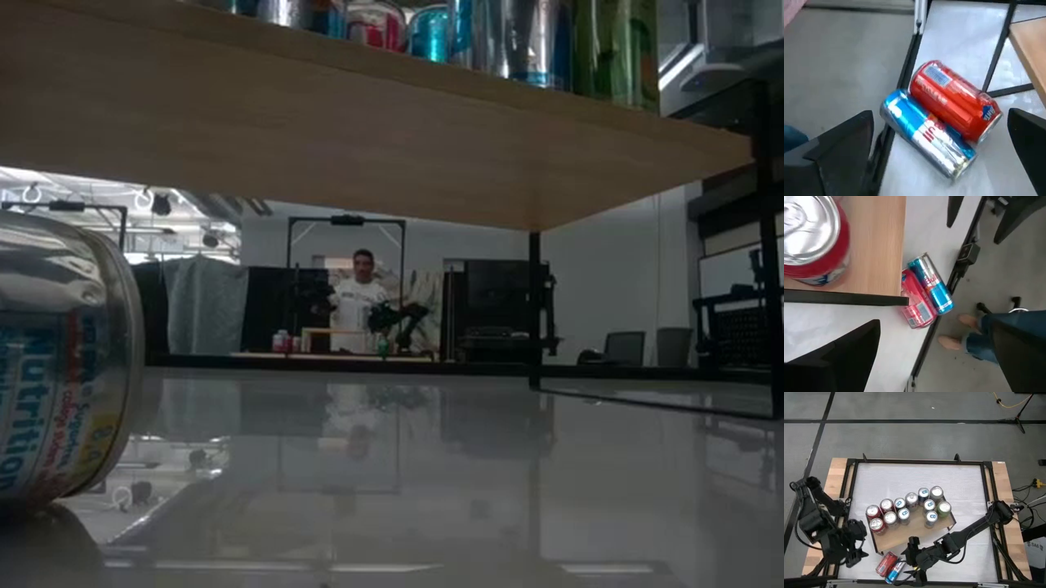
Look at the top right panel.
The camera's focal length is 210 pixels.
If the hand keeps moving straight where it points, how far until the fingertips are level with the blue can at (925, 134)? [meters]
0.118
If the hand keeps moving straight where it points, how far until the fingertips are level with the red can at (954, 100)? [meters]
0.140
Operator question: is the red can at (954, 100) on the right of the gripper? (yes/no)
yes
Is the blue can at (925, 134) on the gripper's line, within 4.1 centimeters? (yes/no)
no
